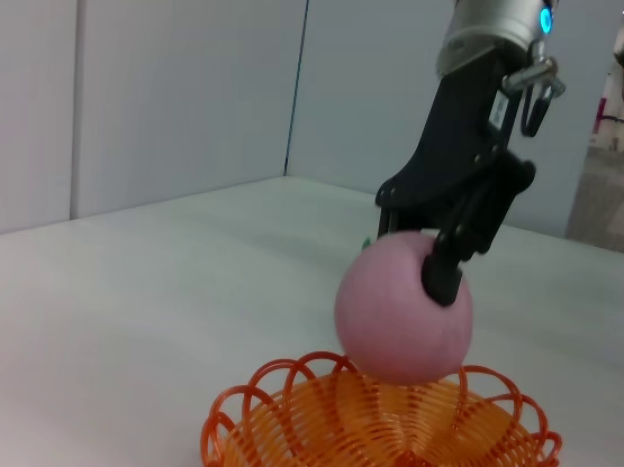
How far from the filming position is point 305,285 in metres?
0.531

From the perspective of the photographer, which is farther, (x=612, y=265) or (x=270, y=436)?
(x=612, y=265)

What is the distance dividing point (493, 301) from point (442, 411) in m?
0.233

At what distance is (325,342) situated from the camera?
0.437 m

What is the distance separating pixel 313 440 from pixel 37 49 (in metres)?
0.387

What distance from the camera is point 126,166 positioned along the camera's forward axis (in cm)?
64.5

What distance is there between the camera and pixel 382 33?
2.692 ft

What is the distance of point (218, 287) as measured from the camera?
503 mm

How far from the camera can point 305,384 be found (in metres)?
0.315

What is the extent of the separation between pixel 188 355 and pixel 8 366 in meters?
0.094

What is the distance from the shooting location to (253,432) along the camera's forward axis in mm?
287

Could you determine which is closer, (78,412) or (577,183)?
(78,412)

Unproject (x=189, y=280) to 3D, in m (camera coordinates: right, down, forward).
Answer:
(-0.091, 0.035, 0.510)

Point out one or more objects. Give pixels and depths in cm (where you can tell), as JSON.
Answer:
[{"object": "peach", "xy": [405, 309]}, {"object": "basket", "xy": [327, 441], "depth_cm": 31.2}]

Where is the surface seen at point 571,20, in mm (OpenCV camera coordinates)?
(282, -232, 752)

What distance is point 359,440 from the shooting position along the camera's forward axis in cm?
32.1

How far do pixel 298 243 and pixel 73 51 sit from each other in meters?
0.252

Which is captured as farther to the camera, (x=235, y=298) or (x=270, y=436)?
(x=235, y=298)
